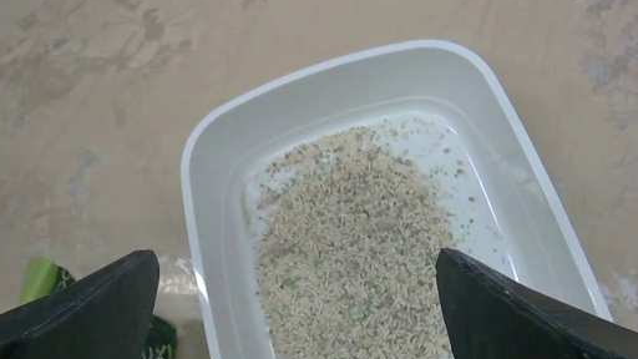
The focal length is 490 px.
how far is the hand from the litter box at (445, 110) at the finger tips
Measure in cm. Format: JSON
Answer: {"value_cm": 36.0}
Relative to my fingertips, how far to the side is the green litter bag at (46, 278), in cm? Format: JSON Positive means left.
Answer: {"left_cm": 15.8}
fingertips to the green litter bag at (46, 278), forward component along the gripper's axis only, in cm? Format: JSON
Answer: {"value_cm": 7.7}
